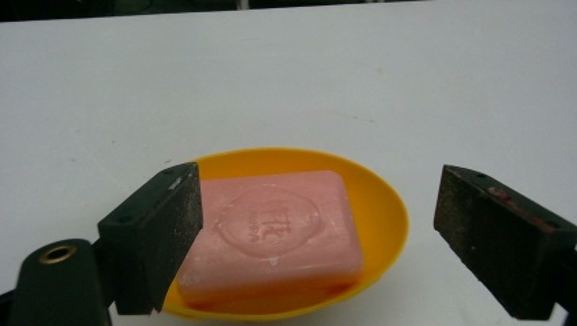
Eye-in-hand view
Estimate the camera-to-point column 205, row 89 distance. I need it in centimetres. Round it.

25 cm

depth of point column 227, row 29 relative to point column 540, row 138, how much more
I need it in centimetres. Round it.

5 cm

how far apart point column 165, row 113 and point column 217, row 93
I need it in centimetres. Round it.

4 cm

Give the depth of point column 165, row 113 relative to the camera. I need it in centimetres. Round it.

23 cm

